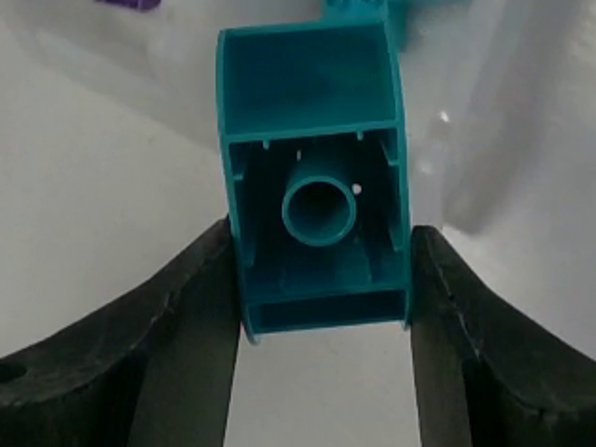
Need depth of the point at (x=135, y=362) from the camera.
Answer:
8.3 cm
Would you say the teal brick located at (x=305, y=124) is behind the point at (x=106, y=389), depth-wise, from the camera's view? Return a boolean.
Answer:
true
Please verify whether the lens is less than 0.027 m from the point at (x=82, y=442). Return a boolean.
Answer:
false
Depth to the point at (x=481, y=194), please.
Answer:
31.4 cm
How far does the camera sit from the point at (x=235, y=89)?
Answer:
13.5 cm
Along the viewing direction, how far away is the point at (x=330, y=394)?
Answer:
36.6 cm
